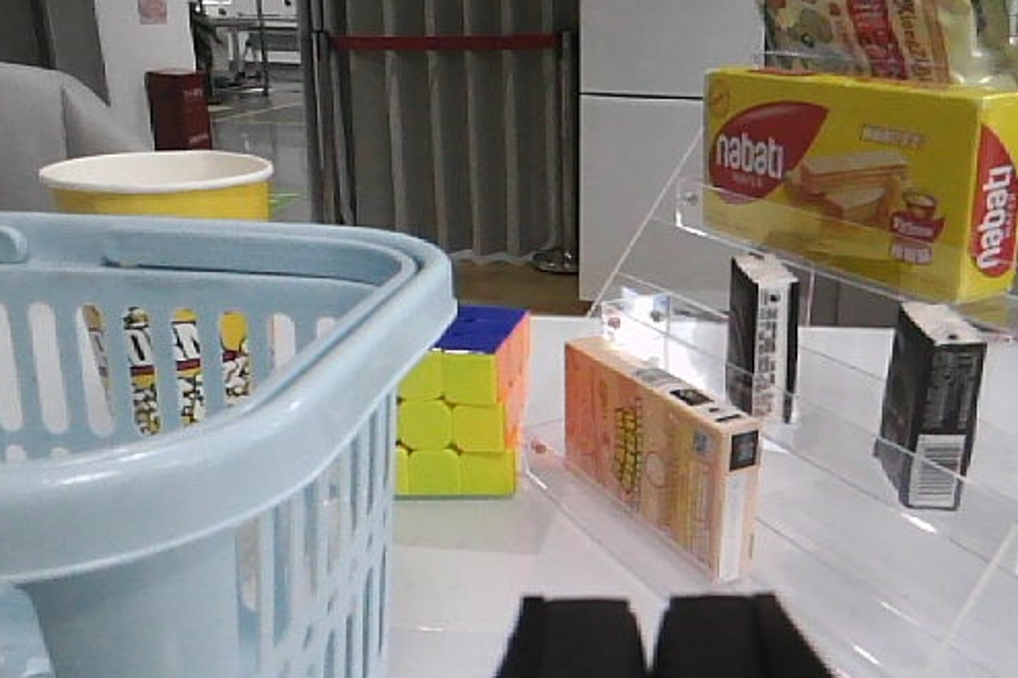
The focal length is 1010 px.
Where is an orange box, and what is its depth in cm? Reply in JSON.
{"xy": [880, 182], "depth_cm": 47.4}
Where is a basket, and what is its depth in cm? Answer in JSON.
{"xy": [186, 573], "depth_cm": 21.9}
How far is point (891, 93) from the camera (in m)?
0.458
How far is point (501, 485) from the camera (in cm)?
57.9
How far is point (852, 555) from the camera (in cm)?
53.3
